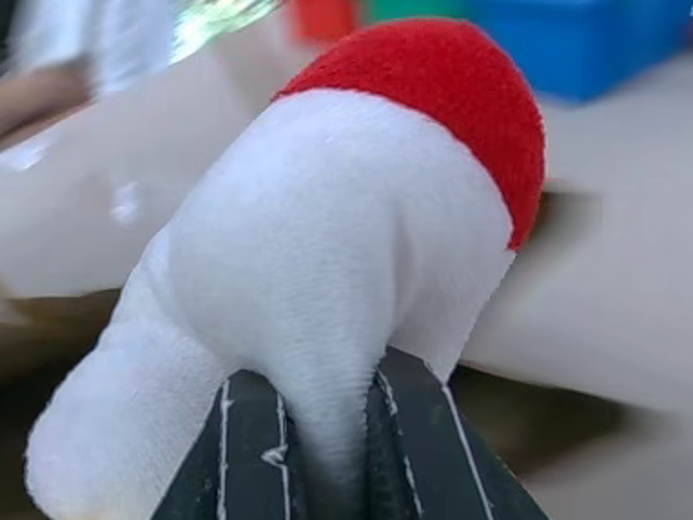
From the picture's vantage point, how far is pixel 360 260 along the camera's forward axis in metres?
0.088

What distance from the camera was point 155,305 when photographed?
104 mm

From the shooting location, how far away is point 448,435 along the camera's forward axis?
0.233ft

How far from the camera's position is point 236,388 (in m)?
0.081

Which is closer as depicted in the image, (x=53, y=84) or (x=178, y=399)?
(x=178, y=399)

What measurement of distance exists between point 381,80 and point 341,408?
5.1cm

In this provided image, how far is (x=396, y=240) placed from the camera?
0.094 m

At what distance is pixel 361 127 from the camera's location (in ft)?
0.319

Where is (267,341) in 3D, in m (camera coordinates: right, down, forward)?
(-0.010, 0.010, 0.086)

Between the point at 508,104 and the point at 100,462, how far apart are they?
8.1 centimetres

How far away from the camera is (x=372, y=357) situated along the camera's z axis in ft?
0.277

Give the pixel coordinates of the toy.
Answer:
(336, 249)

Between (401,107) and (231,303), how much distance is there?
3.7 centimetres

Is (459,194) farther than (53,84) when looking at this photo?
No

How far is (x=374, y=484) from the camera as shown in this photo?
2.84 inches

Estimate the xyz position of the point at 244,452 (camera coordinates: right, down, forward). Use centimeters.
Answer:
(-1.0, 1.9, 6.9)

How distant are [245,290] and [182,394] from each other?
0.020 meters

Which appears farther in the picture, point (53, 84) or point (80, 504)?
point (53, 84)
